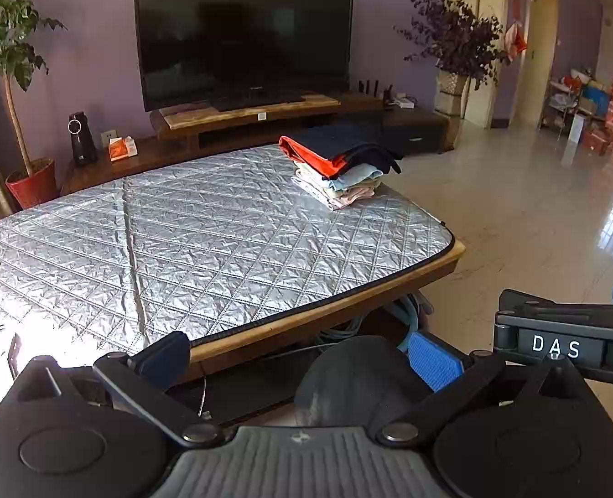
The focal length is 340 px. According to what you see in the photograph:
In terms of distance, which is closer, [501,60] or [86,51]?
[86,51]

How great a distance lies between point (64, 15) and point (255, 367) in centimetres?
177.0

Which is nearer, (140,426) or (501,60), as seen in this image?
(140,426)

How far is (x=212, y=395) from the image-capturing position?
21.86 inches

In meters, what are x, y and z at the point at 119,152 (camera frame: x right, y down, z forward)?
(-0.841, -0.442, 1.329)

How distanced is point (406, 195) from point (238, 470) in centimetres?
174.7

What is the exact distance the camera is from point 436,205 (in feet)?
5.303

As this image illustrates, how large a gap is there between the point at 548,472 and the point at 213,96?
165.4 centimetres

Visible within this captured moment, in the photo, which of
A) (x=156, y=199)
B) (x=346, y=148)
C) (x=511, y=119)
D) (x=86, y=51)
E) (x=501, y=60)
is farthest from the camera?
(x=511, y=119)

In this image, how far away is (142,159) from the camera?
133.4cm

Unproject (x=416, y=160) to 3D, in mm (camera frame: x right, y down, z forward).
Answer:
(703, -565, 2054)

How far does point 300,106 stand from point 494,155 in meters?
1.705

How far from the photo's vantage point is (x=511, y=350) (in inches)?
5.58

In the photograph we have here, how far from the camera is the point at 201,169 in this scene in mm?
911

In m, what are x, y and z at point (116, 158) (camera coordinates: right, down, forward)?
(-0.859, -0.415, 1.334)

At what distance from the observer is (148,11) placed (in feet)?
3.392

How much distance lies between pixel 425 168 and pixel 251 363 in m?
1.752

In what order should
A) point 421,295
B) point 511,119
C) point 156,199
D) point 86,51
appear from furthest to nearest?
point 511,119 → point 86,51 → point 421,295 → point 156,199

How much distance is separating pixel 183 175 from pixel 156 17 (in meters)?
0.829

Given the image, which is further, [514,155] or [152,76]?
[514,155]

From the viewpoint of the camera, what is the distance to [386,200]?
2.628 ft

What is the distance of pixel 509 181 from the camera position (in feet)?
6.424

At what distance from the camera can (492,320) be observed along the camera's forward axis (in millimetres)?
1020
